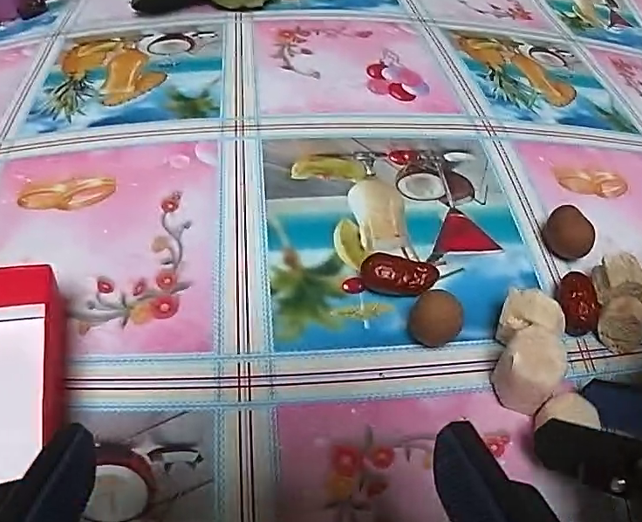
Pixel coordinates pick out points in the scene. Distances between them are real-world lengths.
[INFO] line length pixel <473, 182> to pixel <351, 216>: 7 cm.
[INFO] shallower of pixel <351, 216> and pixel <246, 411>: Pixel <246, 411>.
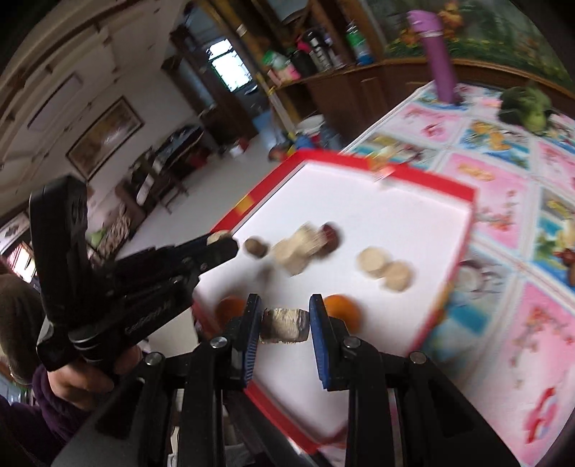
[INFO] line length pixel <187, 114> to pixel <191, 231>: 331 cm.
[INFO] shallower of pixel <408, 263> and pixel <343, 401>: Pixel <343, 401>.
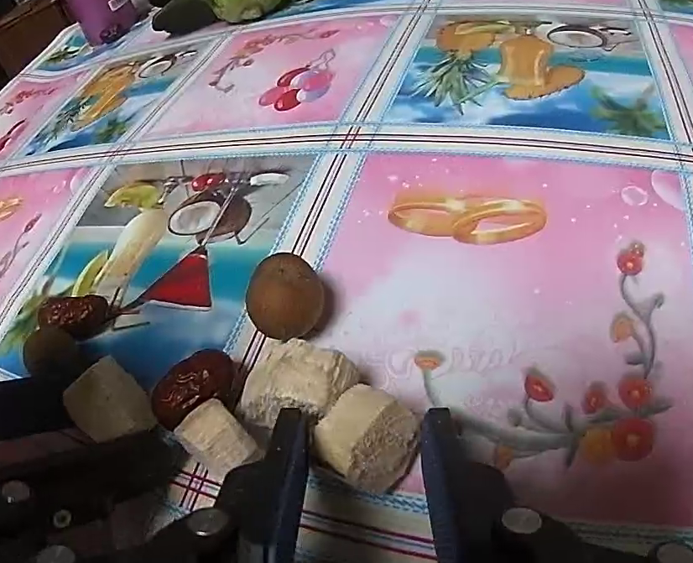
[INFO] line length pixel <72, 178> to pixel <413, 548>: 26 cm.
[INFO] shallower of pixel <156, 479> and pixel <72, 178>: Pixel <156, 479>.
